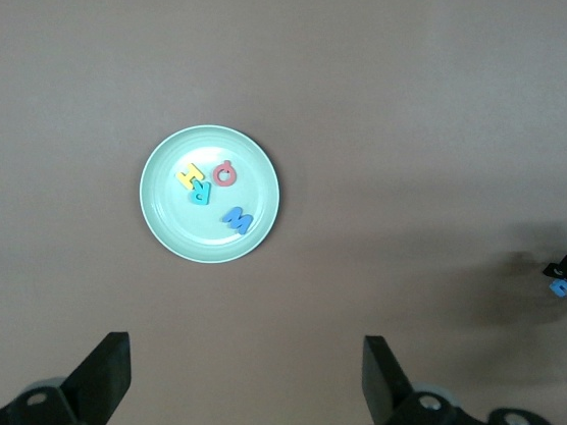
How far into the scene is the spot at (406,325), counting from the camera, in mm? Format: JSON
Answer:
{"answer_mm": 636}
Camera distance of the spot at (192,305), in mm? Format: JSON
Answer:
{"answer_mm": 618}
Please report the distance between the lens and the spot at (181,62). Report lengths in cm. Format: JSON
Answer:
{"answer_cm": 55.8}
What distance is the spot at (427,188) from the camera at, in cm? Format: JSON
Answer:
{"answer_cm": 60.2}
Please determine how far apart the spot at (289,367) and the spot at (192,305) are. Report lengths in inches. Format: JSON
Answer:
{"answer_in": 7.3}
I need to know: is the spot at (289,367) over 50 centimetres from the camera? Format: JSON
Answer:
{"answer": true}
